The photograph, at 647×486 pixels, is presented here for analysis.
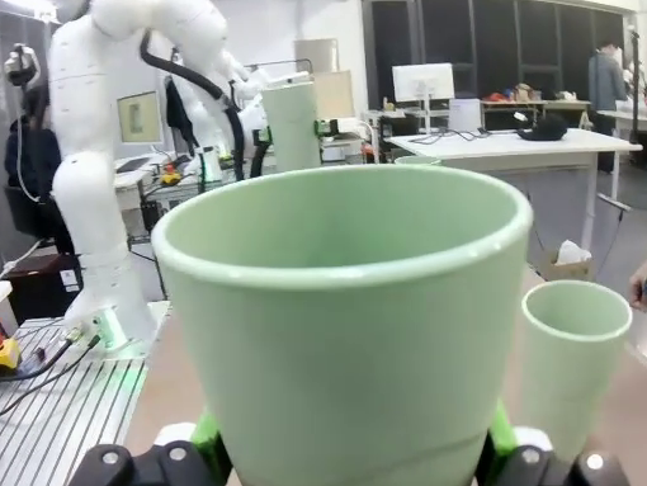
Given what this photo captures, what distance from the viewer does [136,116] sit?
2958mm

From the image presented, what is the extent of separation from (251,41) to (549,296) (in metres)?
5.833

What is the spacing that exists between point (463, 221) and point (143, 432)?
0.465 meters

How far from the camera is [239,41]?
17.711 ft

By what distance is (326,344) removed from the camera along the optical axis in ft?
0.213

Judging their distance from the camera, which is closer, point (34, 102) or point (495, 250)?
point (495, 250)

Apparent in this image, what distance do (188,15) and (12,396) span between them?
83.7 cm

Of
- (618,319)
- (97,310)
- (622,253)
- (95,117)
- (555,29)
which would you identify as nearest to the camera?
(618,319)

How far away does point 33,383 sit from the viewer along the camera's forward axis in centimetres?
75.2

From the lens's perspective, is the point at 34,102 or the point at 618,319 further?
the point at 34,102

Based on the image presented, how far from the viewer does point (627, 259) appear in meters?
2.693

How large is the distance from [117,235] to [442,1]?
229.27 inches

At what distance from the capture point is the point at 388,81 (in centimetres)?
578.3

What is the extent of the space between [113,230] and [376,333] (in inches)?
33.64

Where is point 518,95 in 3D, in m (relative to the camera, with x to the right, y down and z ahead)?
(2.721, -2.064, 5.764)

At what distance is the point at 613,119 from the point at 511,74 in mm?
2280

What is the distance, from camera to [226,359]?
0.073m

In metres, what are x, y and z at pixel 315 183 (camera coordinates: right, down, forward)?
(-0.002, -0.017, 0.126)

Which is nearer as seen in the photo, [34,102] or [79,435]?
[79,435]

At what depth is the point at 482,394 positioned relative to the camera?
0.263ft

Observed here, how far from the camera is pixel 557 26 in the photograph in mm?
5360

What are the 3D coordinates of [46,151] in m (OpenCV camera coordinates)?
(-1.708, -0.566, 2.417)

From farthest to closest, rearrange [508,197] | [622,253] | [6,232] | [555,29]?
1. [555,29]
2. [6,232]
3. [622,253]
4. [508,197]
